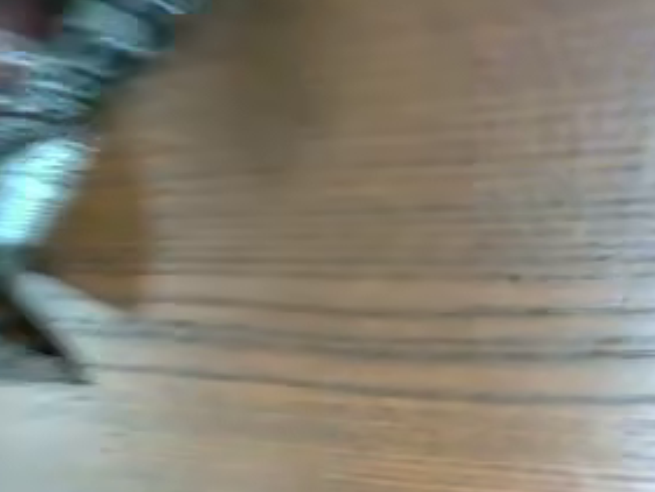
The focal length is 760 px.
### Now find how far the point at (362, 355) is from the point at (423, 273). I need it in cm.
2.3

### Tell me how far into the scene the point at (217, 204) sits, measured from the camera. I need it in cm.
13.6

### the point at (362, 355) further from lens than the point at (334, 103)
Yes.

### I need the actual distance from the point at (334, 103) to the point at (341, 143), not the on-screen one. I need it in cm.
0.7

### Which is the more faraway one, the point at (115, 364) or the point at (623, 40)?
point at (115, 364)

